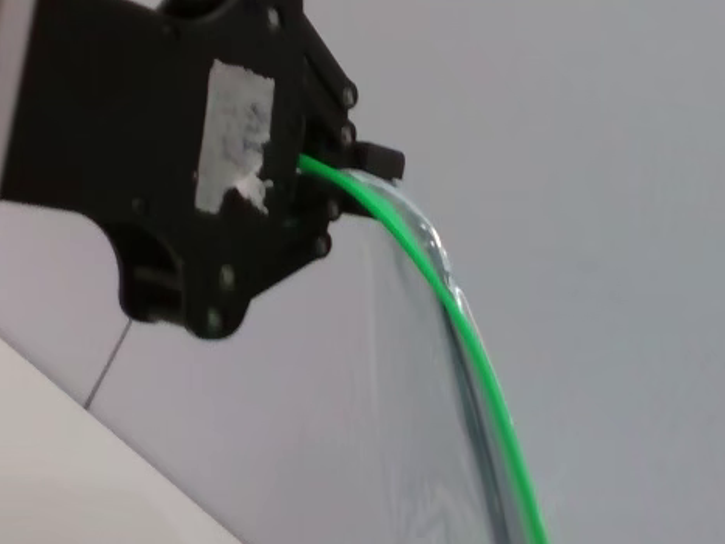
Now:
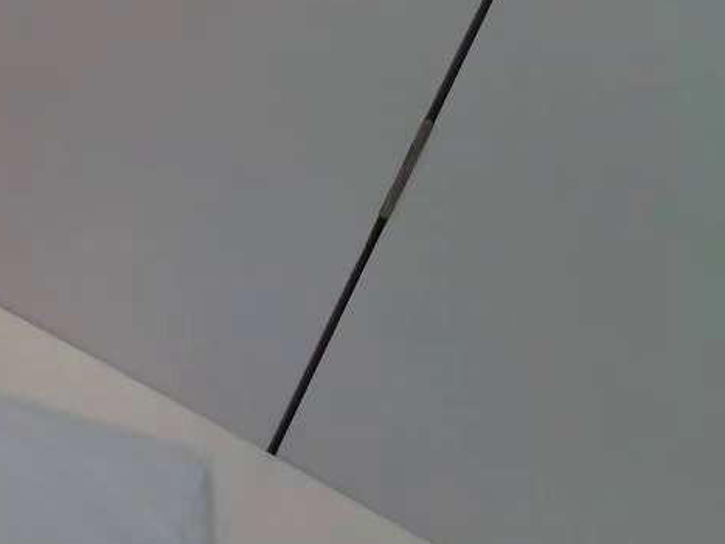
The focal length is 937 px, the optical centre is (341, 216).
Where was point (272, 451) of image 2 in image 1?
out of view
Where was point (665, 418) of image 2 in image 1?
out of view
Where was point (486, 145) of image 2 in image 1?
out of view
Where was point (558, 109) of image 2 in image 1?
out of view
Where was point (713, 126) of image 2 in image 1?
out of view
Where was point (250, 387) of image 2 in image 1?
out of view
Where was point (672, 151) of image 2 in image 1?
out of view
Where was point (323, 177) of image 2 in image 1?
out of view
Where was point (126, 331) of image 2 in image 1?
out of view
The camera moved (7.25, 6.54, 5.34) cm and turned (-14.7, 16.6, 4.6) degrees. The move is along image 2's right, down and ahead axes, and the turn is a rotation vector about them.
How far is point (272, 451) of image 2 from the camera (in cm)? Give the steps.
Match in image 1: out of view, so can't triangulate
Estimated depth ≈ 43.4 cm
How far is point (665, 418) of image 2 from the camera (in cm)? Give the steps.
Match in image 1: out of view, so can't triangulate
Estimated depth ≈ 38.2 cm
